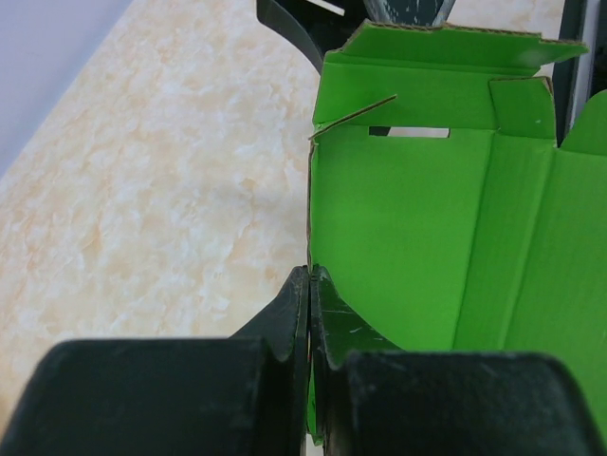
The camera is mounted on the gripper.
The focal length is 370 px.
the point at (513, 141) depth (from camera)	14 centimeters
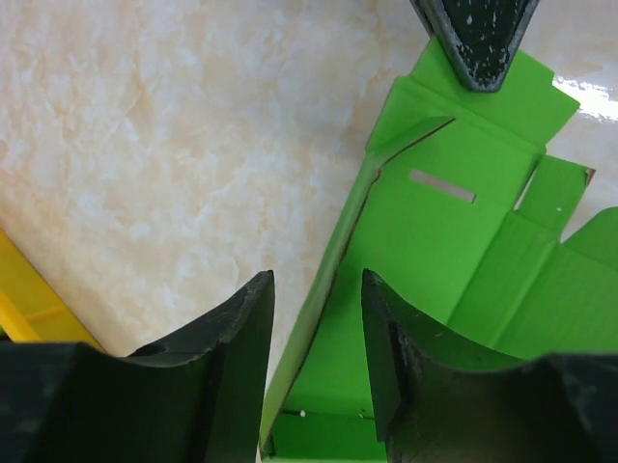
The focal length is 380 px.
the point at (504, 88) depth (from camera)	14 centimeters
